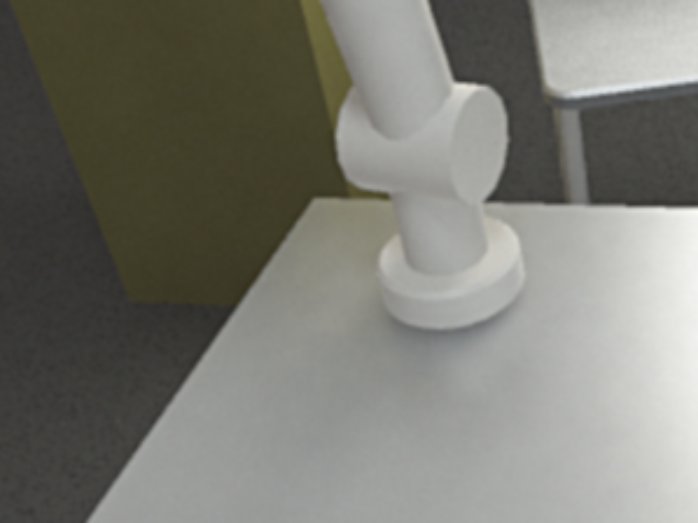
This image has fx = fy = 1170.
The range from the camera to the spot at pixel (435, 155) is 78.7 centimeters.
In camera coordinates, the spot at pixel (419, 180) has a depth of 80.7 centimeters.
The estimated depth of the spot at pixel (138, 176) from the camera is 199.2 centimeters.
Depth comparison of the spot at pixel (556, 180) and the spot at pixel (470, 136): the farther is the spot at pixel (556, 180).
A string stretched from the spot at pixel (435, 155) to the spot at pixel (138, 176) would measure 126.6 centimeters.
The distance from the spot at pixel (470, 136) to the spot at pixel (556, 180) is 145.2 centimeters.
